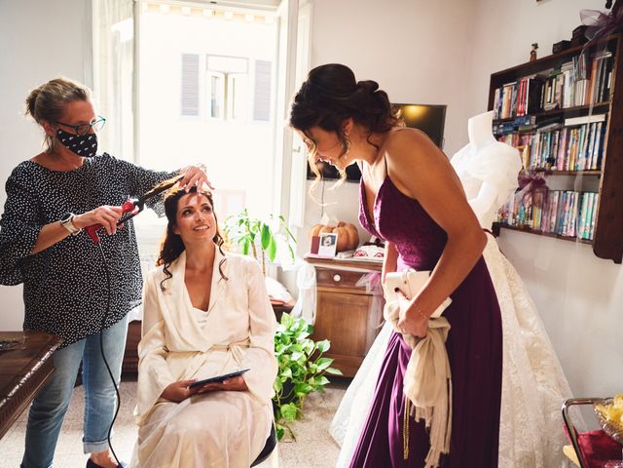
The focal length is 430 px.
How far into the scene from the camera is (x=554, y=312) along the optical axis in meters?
2.35

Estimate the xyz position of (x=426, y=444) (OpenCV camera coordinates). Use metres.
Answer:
(0.29, 0.52, 1.08)

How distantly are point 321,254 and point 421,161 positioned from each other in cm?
188

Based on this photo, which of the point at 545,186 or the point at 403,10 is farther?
the point at 403,10

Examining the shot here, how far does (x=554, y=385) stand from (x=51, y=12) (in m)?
3.55

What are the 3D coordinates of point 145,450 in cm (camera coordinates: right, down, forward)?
(-48, 63, 126)

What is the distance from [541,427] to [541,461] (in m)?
0.13

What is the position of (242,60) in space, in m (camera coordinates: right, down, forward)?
(-0.63, -1.59, 3.98)

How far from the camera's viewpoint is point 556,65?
2312 millimetres

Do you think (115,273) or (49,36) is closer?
(115,273)

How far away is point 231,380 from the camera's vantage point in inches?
54.7

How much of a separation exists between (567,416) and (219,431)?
3.70 ft

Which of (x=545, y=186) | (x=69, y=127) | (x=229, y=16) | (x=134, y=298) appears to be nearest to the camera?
(x=69, y=127)

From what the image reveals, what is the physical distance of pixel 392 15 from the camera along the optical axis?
3.17 m

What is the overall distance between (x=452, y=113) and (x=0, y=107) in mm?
3124

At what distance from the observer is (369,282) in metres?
2.71

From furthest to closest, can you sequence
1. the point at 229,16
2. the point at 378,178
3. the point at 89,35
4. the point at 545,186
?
the point at 229,16
the point at 89,35
the point at 545,186
the point at 378,178

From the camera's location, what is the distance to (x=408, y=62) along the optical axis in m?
3.22

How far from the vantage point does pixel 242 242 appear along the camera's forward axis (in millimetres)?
2826

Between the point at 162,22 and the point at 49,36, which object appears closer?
the point at 49,36

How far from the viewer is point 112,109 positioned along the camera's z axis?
9.43 feet

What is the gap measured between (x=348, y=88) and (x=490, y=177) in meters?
1.30

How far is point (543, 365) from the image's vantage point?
1.98m
